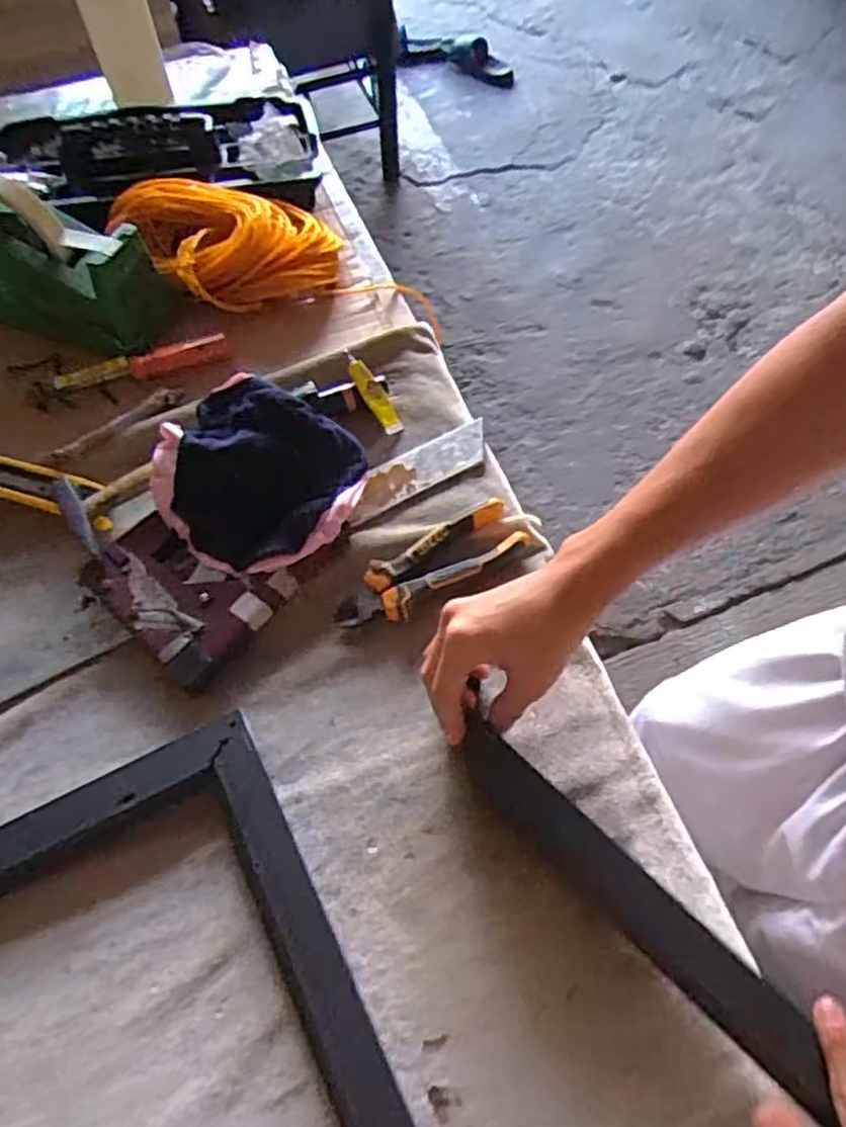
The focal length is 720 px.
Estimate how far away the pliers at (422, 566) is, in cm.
53.3
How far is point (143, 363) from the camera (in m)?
0.625
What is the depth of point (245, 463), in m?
0.514
